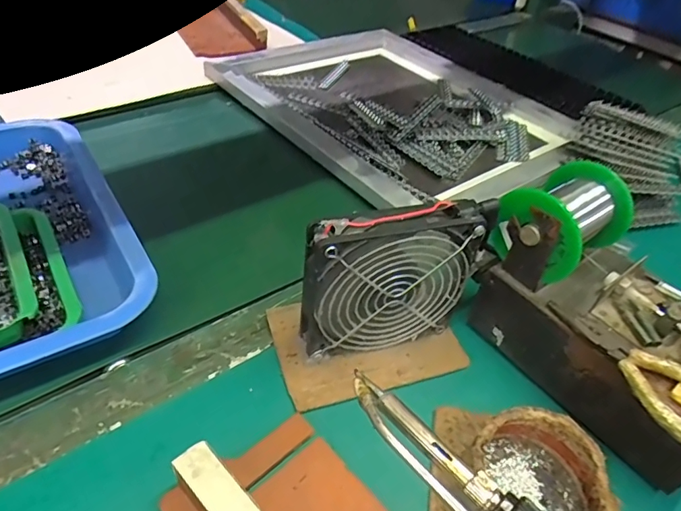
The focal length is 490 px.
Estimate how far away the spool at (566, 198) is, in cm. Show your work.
Opposite edges: (540, 278), (633, 213)
Real span: about 8.4 cm
Apparent span = sqrt((633 - 540)^2 + (278 - 213)^2) = 113 px
Depth = focal length * real span / apparent span = 490 * 8.4 / 113 = 36.4 cm
